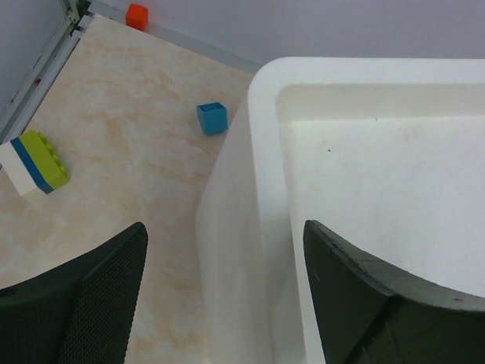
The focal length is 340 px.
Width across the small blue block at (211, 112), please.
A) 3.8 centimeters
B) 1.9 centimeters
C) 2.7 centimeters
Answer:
A) 3.8 centimeters
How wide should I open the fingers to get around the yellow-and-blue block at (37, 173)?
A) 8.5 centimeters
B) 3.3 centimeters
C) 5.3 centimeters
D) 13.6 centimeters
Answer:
C) 5.3 centimeters
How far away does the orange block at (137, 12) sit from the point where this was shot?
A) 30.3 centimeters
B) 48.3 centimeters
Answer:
B) 48.3 centimeters
